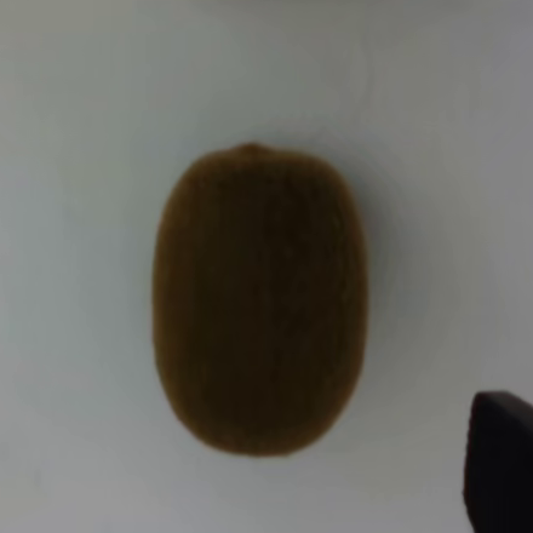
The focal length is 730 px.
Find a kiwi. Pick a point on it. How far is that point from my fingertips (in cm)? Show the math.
Where the fingertips would meet: pixel (198, 438), depth: about 12.0 cm
Kiwi: pixel (261, 270), depth: about 17.2 cm
Ahead = object depth - fingertip depth = 17.2 - 12.0 = 5.2 cm
Right of the fingertips: about 1.7 cm
Down from the fingertips: about -2.6 cm
Distance = sqrt(ahead^2 + right^2 + down^2) = sqrt(5.2^2 + 1.7^2 + (-2.6)^2) = 6.1 cm
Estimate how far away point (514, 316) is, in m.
0.208
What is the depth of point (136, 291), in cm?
21.5
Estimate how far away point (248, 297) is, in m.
0.172
